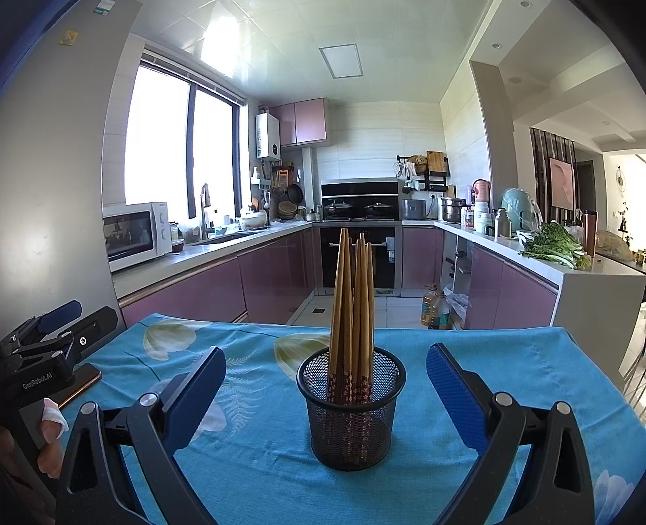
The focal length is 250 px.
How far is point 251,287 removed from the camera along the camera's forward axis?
53.32 inches

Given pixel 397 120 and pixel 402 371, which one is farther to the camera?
pixel 397 120

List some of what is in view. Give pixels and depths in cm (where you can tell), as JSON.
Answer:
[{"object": "black mesh cup", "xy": [350, 408]}, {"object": "blue flowered tablecloth", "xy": [263, 444], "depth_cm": 21.0}, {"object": "phone", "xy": [79, 384]}]

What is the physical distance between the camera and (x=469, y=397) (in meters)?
0.071

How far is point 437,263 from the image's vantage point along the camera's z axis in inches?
88.53

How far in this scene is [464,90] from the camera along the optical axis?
1.394 m

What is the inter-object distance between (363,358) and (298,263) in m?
1.998

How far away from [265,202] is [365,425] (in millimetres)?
2530

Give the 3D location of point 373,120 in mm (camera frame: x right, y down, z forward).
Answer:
(574, -1901, 2475)

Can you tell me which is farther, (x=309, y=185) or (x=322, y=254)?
(x=309, y=185)

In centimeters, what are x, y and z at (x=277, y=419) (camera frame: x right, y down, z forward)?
(-5.4, 16.0, 24.8)

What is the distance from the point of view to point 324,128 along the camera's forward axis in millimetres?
2382

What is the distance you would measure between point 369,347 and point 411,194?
9.150ft

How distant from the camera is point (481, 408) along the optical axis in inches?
2.48

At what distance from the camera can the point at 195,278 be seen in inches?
34.87

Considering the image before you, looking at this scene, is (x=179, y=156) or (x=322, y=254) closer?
(x=179, y=156)

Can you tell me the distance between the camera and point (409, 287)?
7.989ft

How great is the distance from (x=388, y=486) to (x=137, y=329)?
562 millimetres
